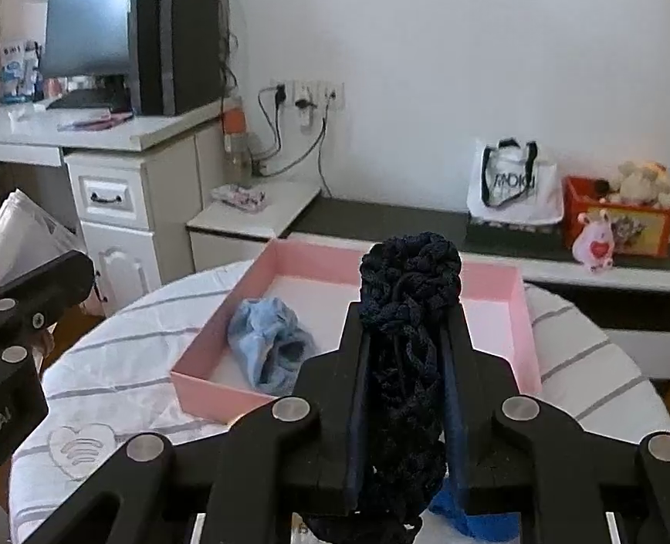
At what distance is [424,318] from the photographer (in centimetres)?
10.9

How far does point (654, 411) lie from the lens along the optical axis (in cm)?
37.1

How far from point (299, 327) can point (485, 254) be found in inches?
38.35

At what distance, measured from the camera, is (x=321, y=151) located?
5.501 ft

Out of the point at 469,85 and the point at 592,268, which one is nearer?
the point at 592,268

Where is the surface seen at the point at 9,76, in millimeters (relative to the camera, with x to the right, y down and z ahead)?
(-1830, -956, 1994)

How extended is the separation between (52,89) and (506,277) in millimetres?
2285

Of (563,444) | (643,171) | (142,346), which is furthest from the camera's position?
(643,171)

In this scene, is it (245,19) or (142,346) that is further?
(245,19)

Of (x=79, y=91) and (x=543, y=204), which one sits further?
(x=79, y=91)

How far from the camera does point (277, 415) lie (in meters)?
0.080

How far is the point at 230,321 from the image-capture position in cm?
48.8

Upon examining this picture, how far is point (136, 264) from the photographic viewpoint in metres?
1.435

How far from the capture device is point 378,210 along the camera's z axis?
164.8 cm

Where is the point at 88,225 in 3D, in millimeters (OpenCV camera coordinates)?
(-819, -123, 1420)

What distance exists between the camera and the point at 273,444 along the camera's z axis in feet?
0.242

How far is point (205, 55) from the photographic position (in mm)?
1474

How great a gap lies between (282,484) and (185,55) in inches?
61.66

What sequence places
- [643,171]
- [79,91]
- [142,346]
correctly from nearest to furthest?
1. [142,346]
2. [643,171]
3. [79,91]

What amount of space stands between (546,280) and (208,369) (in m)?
1.071

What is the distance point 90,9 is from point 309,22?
96.6cm

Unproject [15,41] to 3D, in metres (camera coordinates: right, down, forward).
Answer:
(-1.787, -1.123, 1.915)

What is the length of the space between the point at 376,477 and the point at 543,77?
154.0 cm
